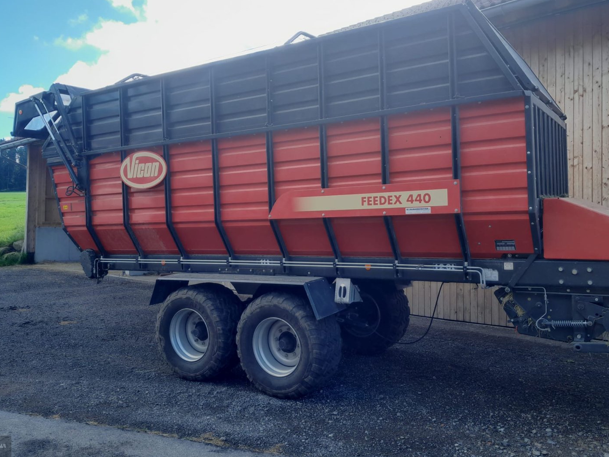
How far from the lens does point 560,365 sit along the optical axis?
5807 millimetres

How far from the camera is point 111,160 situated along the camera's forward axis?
5961 mm

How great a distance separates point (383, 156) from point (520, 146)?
1070 millimetres

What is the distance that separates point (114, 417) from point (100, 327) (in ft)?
12.6

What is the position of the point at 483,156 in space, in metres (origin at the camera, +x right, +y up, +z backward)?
(1.38, 0.56, -4.09)

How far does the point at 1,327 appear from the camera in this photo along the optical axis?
7.87m

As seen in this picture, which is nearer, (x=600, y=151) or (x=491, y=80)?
(x=491, y=80)

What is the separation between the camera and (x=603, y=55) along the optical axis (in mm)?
6802

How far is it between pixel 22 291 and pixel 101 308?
2.98m

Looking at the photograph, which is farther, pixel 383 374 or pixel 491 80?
pixel 383 374

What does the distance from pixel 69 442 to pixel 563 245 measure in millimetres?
3954

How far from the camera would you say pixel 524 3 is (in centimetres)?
686

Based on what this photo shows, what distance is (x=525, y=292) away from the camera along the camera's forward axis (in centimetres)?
430

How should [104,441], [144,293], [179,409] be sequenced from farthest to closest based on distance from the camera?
1. [144,293]
2. [179,409]
3. [104,441]

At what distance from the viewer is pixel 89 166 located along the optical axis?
6152mm

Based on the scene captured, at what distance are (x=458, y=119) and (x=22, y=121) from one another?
5.46m

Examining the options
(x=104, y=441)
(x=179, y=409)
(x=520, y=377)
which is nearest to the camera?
(x=104, y=441)

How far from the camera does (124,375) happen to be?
549 centimetres

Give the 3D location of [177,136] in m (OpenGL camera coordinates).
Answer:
(-1.34, 0.96, -5.51)

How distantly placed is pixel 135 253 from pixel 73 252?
11.7m

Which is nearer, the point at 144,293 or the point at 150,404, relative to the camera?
the point at 150,404

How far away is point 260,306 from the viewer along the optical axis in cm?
498

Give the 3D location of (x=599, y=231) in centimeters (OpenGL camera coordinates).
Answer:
(220, -2, -399)
